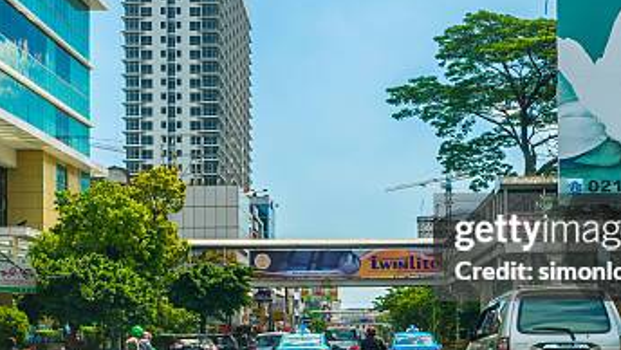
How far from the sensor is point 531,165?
58.9 m

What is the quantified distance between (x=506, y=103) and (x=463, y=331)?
69.3 ft

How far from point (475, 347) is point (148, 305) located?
1403 inches

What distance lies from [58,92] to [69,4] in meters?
6.58

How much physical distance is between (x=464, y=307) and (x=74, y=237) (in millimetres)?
30437

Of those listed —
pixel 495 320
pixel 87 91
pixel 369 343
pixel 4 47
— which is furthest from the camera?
pixel 87 91

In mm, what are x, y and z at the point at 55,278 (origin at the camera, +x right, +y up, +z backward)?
(-10389, -4218, -51167)

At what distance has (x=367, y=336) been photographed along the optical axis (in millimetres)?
36195

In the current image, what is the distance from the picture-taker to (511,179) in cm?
5726

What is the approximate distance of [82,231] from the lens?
189 feet

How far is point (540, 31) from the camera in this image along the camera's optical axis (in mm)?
56917

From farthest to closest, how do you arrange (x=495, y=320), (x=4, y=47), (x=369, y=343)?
(x=4, y=47) → (x=369, y=343) → (x=495, y=320)

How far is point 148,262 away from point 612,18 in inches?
1136

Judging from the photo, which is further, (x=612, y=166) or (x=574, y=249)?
(x=574, y=249)

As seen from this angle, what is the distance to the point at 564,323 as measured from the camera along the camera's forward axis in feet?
57.2

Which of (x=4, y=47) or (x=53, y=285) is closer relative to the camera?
(x=53, y=285)

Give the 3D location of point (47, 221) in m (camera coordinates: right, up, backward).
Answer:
(-14.72, -2.57, -70.44)

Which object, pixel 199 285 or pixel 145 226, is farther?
pixel 199 285

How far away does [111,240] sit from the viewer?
5771 cm

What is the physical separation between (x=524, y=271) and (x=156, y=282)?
57.4 ft

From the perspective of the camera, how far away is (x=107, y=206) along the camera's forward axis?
57802 millimetres

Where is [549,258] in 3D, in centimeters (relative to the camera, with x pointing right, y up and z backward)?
(1118, -392, -5832)

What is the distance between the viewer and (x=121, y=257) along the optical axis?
58.3 m
